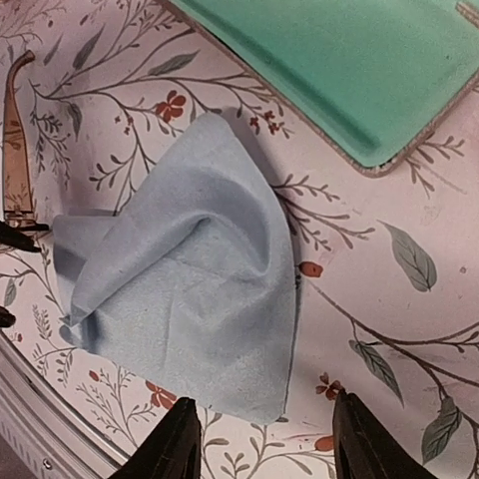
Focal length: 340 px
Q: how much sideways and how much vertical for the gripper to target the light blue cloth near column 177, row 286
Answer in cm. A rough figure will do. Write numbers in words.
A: left: four centimetres, up: one centimetre
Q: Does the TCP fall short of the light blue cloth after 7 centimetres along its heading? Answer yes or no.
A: no
